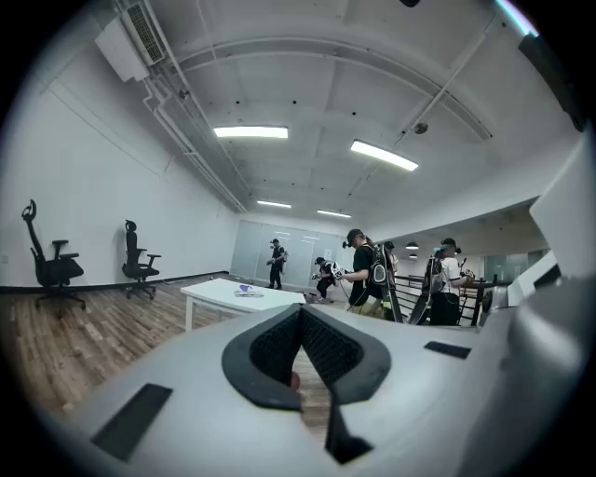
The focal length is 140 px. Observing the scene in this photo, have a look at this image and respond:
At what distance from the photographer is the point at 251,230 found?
5587 mm

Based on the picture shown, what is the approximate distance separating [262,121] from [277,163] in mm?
1471

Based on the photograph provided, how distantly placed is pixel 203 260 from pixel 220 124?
11.930 ft

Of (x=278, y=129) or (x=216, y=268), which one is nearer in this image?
(x=278, y=129)

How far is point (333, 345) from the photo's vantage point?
2.59 inches

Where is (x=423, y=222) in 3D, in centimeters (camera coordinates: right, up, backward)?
(313.5, 37.8, -286.3)

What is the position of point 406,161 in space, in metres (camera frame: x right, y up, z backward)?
(1.683, 1.185, -1.730)

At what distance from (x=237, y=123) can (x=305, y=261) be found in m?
4.848

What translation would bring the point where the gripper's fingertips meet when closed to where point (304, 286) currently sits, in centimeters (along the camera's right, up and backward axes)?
(18.8, -187.0, -517.8)

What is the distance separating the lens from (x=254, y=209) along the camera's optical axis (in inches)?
227.64

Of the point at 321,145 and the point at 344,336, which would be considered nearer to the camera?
the point at 344,336

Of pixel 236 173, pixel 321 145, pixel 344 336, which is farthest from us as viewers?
pixel 236 173

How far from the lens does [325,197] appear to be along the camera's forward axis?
16.374 feet

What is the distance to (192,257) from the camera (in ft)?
10.537

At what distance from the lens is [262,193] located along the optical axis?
5.457 metres

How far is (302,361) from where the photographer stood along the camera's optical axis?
1401 mm

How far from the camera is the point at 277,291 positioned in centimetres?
132.4

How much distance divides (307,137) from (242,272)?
499.8 centimetres

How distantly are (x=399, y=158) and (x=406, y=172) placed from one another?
1.997 m

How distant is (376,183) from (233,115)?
166.30 inches

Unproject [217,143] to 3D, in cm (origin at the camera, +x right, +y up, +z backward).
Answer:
(-191.4, 221.5, -266.8)

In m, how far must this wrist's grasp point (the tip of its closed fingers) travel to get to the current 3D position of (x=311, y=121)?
3.131

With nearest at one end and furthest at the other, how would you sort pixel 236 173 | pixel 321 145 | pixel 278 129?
pixel 278 129, pixel 321 145, pixel 236 173

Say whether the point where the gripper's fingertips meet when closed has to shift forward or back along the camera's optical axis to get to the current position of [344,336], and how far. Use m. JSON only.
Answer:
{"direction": "back", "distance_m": 0.049}

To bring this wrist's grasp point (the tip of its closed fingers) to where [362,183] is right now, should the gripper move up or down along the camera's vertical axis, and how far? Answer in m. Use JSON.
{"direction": "up", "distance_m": 1.287}

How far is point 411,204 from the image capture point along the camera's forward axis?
3.332 m
